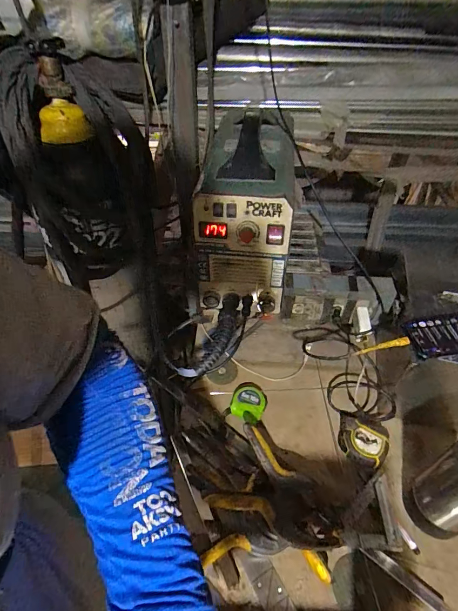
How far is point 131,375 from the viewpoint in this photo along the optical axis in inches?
12.65

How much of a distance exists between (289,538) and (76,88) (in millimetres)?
796

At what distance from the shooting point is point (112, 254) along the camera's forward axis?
69.7cm

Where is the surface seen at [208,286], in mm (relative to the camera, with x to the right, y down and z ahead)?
(-38, -35, 629)

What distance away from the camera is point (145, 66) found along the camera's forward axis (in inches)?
29.58

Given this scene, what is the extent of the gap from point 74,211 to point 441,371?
69.5cm

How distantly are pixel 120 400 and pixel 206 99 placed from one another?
754 mm

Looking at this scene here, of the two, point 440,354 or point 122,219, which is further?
point 122,219

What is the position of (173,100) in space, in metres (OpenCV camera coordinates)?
(-0.130, -0.475, 0.802)

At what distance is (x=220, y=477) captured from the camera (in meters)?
0.593

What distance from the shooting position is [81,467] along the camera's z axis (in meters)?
0.280

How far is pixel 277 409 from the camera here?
2.362 ft

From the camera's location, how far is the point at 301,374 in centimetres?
77.5

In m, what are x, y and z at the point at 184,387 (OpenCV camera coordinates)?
(-0.094, 0.176, 0.742)

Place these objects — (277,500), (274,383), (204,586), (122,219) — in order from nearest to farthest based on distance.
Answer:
1. (204,586)
2. (277,500)
3. (122,219)
4. (274,383)

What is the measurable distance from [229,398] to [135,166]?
1.651 feet

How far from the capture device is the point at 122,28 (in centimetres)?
70.3

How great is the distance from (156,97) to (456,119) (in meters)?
0.695

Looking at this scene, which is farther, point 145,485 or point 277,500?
point 277,500

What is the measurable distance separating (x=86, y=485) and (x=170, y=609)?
107 mm

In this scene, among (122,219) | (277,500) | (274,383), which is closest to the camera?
(277,500)

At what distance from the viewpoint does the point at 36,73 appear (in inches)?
21.55

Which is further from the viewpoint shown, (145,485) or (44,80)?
(44,80)
